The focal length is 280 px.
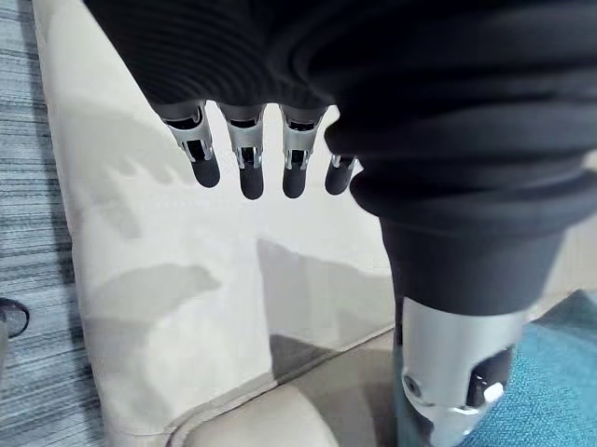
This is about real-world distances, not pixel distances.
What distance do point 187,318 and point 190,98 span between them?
0.174 metres

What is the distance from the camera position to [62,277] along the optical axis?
0.478 m

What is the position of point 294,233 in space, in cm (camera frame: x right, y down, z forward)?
(-1.1, 0.1, 27.2)

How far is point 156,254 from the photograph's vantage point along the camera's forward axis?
204 mm

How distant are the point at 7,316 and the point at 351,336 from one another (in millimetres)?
530

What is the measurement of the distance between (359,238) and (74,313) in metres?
0.503

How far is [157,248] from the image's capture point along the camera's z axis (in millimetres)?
205

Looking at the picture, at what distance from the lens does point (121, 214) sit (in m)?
0.198

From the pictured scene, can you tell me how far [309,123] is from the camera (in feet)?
0.379

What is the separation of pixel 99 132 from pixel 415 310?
0.233 metres

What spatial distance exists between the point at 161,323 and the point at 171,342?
1.5 cm

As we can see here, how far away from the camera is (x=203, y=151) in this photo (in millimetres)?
136

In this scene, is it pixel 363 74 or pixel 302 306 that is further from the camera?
pixel 302 306

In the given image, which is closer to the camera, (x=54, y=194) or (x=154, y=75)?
(x=154, y=75)

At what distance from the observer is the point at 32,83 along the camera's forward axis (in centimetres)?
48.2

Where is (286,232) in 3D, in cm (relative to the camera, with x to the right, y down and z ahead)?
(-1.8, 0.0, 26.7)

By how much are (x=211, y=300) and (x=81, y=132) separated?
0.149m

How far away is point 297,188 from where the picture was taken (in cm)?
17.4

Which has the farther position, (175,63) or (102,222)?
(102,222)

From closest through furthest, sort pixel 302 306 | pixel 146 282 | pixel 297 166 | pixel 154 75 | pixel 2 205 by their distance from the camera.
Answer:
1. pixel 154 75
2. pixel 297 166
3. pixel 146 282
4. pixel 302 306
5. pixel 2 205

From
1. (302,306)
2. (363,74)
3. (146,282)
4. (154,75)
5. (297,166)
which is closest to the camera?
(363,74)

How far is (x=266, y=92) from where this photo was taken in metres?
0.077

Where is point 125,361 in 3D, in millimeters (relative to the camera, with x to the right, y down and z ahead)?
(-124, 89, 194)
